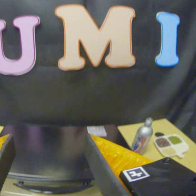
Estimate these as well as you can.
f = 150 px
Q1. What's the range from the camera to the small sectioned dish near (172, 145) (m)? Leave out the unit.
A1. 0.573

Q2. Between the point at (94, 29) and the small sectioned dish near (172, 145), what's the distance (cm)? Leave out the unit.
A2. 65.4

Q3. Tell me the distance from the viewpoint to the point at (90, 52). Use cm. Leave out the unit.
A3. 61.4

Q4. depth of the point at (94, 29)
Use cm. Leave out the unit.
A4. 57.4

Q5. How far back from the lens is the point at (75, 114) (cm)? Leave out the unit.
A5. 73.0

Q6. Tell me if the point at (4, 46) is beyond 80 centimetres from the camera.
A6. No

